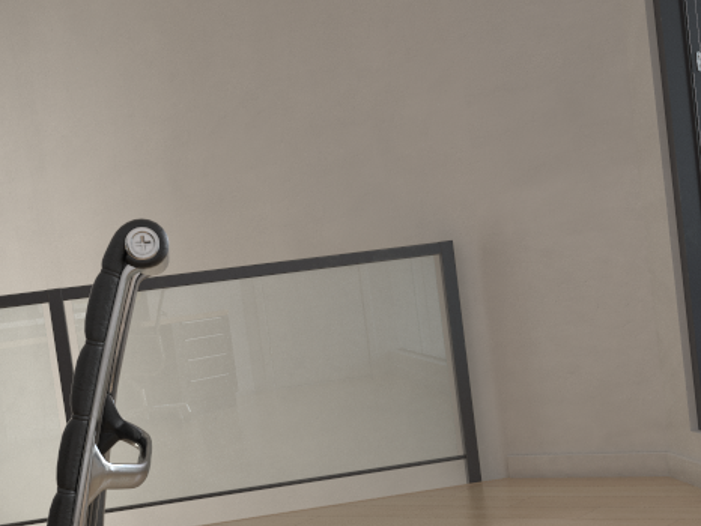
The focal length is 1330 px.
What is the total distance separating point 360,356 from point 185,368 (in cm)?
70

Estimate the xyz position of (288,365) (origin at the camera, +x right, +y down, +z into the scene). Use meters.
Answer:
(-0.25, 0.42, 5.37)

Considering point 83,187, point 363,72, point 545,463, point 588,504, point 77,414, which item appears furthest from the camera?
point 83,187

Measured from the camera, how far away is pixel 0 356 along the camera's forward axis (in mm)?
5218

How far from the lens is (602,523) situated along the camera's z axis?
431 cm

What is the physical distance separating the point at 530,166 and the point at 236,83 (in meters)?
1.57

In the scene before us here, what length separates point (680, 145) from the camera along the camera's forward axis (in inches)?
186

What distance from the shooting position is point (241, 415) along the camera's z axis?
5334mm

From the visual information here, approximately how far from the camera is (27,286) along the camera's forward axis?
7.17m

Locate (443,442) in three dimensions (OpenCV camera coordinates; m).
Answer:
(0.38, 0.74, 5.44)

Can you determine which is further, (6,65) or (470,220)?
(6,65)

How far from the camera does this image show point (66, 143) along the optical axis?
689 centimetres

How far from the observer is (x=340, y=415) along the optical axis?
17.7ft

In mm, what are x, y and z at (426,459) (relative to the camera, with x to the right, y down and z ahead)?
(312, 806, 5432)

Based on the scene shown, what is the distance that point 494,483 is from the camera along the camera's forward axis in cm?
536

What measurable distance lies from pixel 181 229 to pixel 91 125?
30.3 inches

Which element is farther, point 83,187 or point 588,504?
point 83,187

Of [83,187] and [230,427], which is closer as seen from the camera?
[230,427]

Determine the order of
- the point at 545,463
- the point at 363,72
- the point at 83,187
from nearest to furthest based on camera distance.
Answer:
the point at 545,463 → the point at 363,72 → the point at 83,187

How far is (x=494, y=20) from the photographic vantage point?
17.6 feet

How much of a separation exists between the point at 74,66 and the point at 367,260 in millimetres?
2235

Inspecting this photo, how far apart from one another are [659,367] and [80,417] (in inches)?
167

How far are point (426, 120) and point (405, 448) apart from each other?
1.36 m
